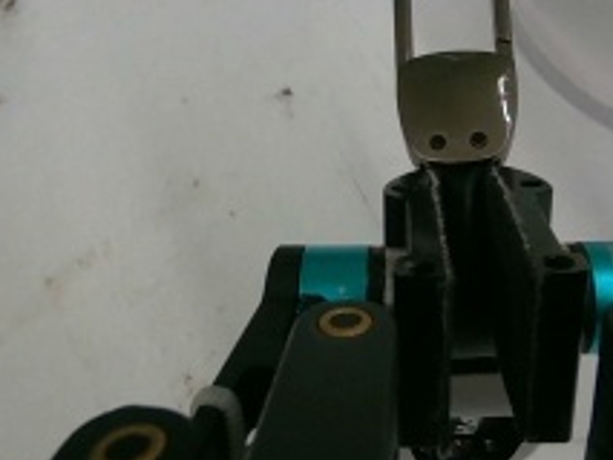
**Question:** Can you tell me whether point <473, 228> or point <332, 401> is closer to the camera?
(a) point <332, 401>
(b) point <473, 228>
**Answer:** (a)

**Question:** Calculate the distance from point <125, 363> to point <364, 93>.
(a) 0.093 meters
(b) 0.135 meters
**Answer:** (b)

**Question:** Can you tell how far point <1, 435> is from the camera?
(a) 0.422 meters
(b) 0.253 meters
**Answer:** (b)

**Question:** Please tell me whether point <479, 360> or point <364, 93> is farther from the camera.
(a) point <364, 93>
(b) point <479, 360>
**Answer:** (a)

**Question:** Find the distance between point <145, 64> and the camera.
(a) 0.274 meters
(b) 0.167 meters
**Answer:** (a)

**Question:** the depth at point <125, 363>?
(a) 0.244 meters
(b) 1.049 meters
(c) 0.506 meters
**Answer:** (a)

